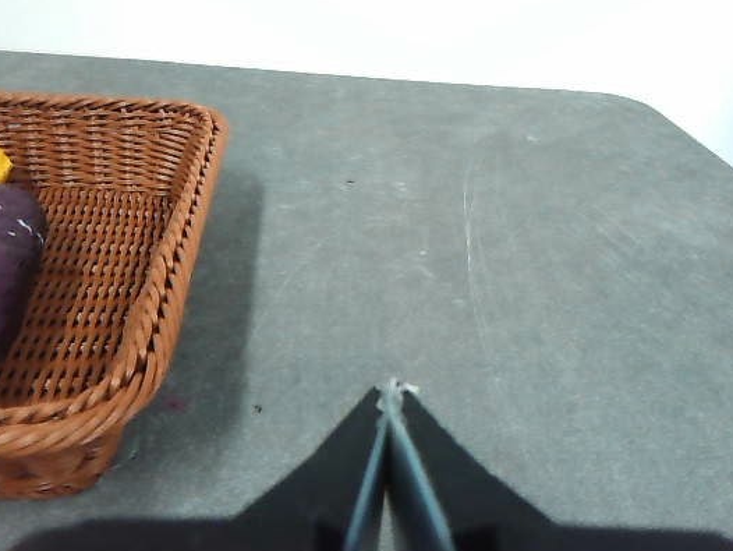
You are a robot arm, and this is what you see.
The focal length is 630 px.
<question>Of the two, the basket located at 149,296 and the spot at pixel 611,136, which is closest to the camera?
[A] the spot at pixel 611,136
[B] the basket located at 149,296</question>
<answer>[B]</answer>
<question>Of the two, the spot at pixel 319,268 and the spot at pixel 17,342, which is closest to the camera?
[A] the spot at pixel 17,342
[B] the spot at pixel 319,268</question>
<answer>[A]</answer>
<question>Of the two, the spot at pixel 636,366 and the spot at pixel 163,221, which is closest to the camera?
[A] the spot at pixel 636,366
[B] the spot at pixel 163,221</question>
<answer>[A]</answer>
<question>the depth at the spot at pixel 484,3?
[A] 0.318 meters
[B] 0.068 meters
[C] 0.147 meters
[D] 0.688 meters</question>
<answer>[D]</answer>
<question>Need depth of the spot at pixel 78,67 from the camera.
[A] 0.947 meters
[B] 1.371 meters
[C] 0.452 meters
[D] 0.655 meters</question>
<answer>[D]</answer>
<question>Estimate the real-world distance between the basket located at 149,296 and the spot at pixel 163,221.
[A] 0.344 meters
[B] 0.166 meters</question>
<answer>[B]</answer>
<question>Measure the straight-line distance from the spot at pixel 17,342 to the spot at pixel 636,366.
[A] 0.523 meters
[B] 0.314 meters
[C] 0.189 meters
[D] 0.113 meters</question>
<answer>[B]</answer>
